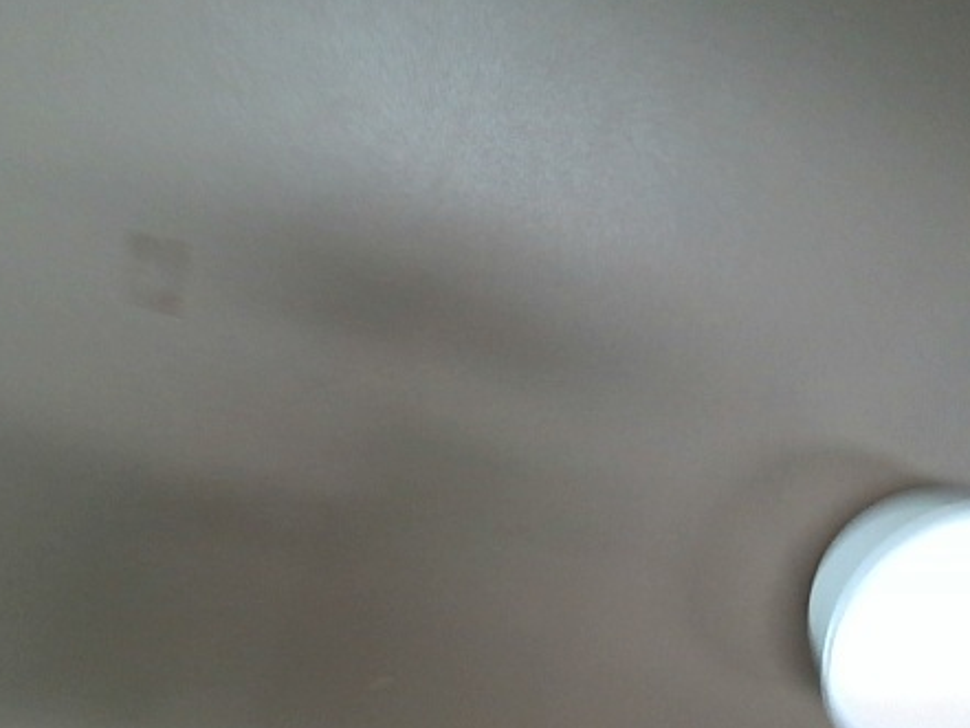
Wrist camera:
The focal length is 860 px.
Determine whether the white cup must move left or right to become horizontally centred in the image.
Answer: Left
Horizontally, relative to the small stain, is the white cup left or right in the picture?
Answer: Right
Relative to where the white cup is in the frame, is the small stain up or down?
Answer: Up
